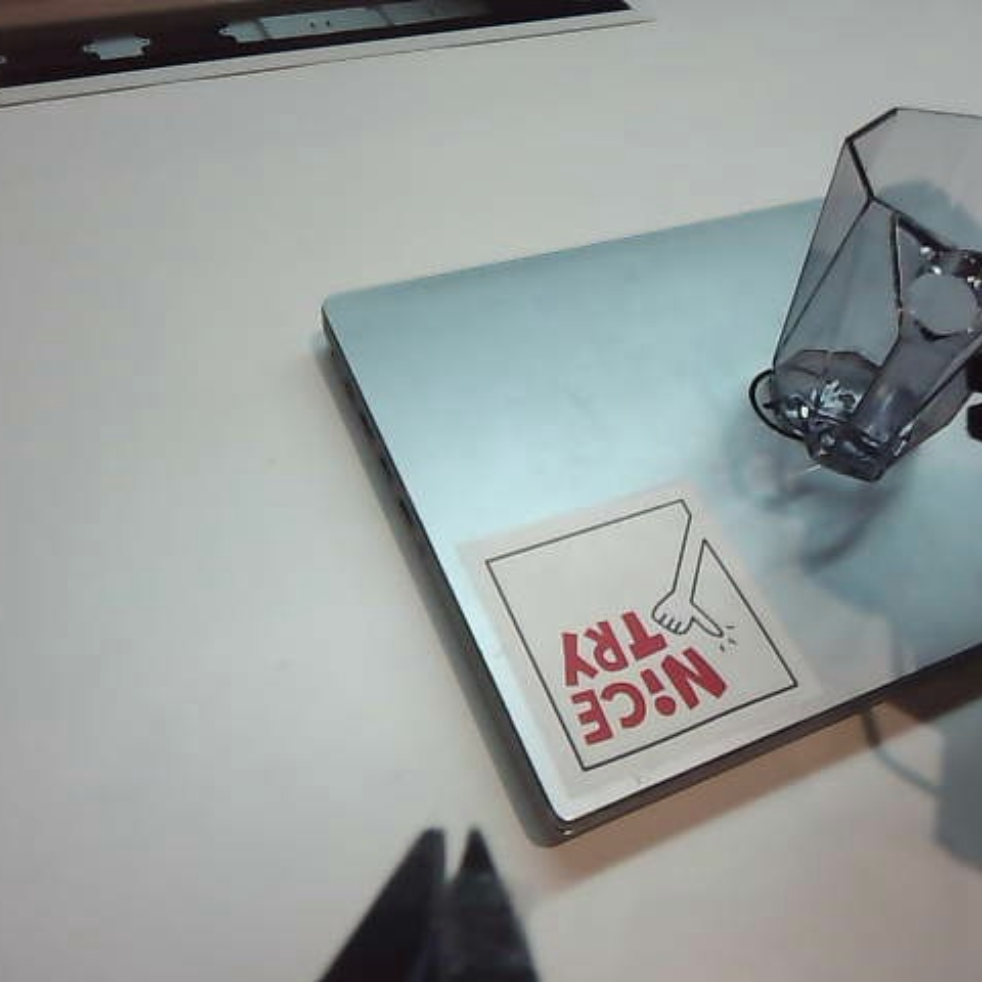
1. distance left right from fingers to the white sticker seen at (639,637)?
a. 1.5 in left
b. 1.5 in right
b. 1.5 in right
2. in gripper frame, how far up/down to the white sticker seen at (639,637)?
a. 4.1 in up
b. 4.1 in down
b. 4.1 in down
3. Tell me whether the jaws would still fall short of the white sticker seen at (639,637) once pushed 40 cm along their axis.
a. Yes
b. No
b. No
